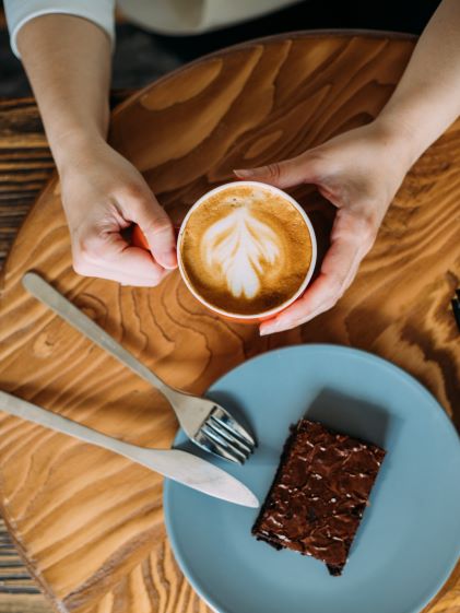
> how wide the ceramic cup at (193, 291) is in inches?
3.5 inches
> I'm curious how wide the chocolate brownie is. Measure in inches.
2.4 inches
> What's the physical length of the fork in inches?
7.4 inches
